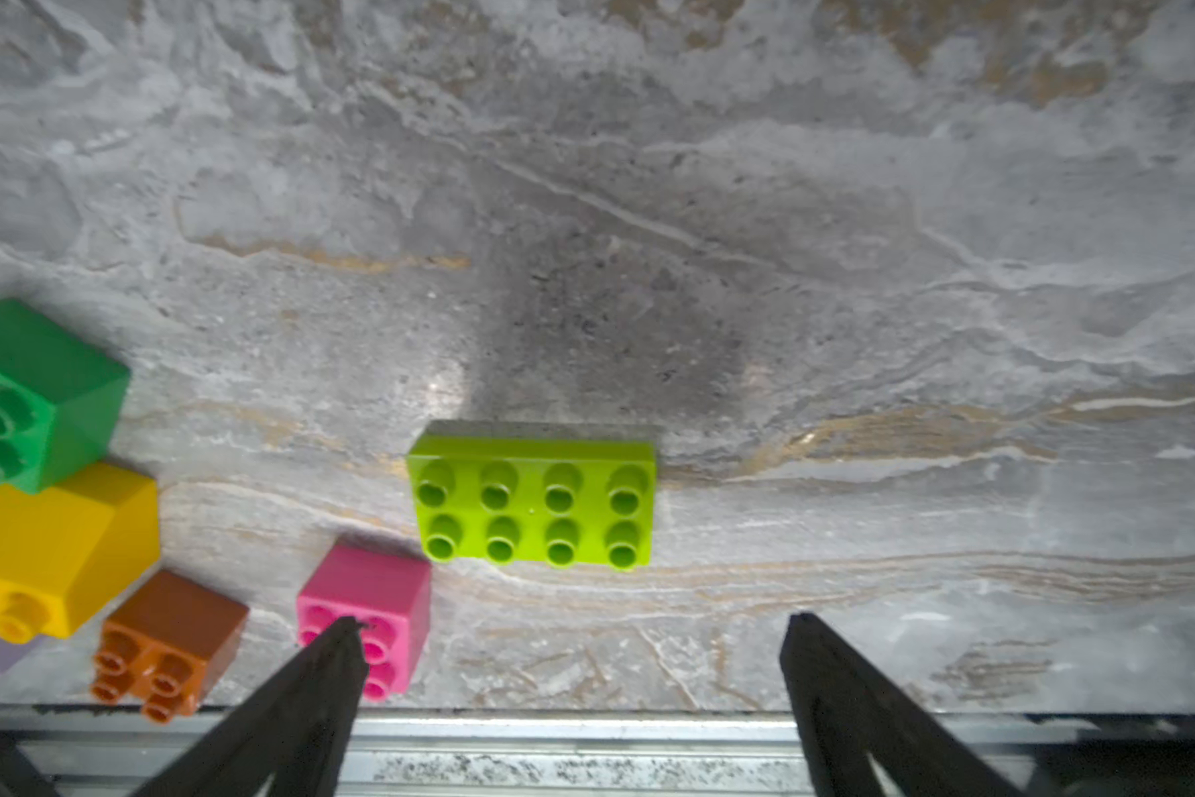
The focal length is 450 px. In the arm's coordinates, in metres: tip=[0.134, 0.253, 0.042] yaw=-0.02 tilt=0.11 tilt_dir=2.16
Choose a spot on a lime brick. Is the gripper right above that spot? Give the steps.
Lime brick: at (512, 499)
Spot straight below the gripper: (589, 548)
Offset right in the picture ≈ -0.019 m
Offset up in the picture ≈ 0.017 m
Picture right, in the arm's axes = (cos(yaw), sin(yaw)) = (cos(-0.02), sin(-0.02)) = (1.000, -0.020)
Picture up, in the arm's axes = (-sin(yaw), cos(yaw)) = (0.020, 1.000)
Move = offset right × picture right + offset up × picture up = -0.019 × (1.000, -0.020) + 0.017 × (0.020, 1.000) = (-0.019, 0.017) m
Target = tip + move = (0.134, 0.253) + (-0.019, 0.017) = (0.115, 0.270) m
Length of the move = √((-0.019)² + 0.017²) = 0.025 m
Lined up (within 0.02 m)? 0.025 ≥ 0.02, so no
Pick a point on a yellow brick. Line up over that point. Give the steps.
Yellow brick: at (56, 549)
Spot straight below the gripper: (589, 548)
Offset right in the picture ≈ -0.141 m
Offset up in the picture ≈ 0.001 m
Picture right, in the arm's axes = (cos(yaw), sin(yaw)) = (cos(-0.02), sin(-0.02)) = (1.000, -0.020)
Picture up, in the arm's axes = (-sin(yaw), cos(yaw)) = (0.020, 1.000)
Move = offset right × picture right + offset up × picture up = -0.141 × (1.000, -0.020) + 0.001 × (0.020, 1.000) = (-0.141, 0.004) m
Target = tip + move = (0.134, 0.253) + (-0.141, 0.004) = (-0.007, 0.257) m
Length of the move = √((-0.141)² + 0.004²) = 0.141 m
Lined up before moving (within 0.02 m)? 0.141 ≥ 0.02, so no
